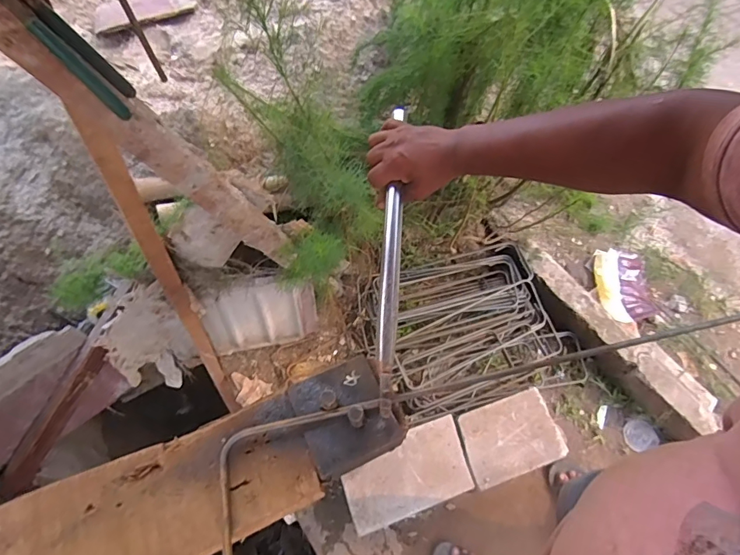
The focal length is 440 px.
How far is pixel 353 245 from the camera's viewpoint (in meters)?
1.017

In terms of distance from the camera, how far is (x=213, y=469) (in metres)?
0.430

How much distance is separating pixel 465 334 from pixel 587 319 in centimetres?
37.2

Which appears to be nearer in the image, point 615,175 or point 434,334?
point 615,175

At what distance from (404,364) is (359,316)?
0.666 feet

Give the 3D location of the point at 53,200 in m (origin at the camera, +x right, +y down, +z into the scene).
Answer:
(-0.740, -0.182, 1.077)

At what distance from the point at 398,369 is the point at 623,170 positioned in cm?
102.0

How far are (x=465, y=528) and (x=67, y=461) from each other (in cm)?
120.3

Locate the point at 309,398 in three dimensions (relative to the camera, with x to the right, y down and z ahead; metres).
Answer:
(-0.062, 0.125, 0.460)

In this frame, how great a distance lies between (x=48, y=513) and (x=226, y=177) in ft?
1.821

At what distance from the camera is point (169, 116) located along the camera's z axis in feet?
3.585

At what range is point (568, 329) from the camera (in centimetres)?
136.2

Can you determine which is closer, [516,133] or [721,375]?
[516,133]

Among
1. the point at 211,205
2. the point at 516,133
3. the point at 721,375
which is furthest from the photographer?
the point at 721,375

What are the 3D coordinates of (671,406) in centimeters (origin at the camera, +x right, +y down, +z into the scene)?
(82.6, 35.2, 116.8)

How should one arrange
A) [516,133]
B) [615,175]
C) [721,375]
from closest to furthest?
[615,175] → [516,133] → [721,375]

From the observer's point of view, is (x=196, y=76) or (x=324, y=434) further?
(x=196, y=76)

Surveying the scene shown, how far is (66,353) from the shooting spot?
1.085 meters

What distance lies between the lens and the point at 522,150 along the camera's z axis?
1.474 ft

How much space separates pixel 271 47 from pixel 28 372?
3.238 feet

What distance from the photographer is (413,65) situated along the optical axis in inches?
32.66

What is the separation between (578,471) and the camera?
3.960ft

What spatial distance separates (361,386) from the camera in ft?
1.525
